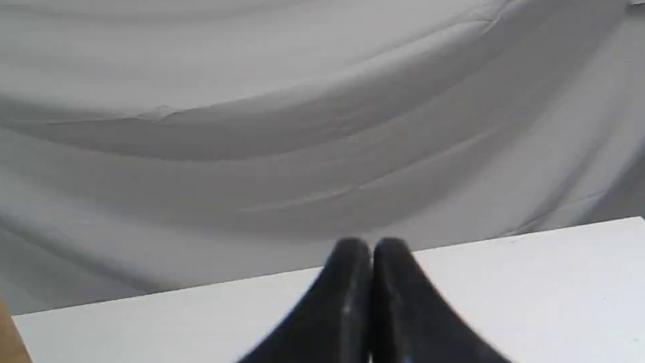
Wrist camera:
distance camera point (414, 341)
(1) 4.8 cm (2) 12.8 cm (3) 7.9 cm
3
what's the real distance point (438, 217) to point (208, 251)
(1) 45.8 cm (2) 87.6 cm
1
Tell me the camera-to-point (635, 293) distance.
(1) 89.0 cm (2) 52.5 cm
2
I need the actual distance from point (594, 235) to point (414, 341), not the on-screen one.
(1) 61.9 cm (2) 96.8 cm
1
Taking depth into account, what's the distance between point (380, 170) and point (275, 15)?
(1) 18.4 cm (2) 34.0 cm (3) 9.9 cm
2
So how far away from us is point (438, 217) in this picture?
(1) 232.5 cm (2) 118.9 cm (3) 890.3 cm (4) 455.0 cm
2
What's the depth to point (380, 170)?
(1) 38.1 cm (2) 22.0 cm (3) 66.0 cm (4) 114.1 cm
4
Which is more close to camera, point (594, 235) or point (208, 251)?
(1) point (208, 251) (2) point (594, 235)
2
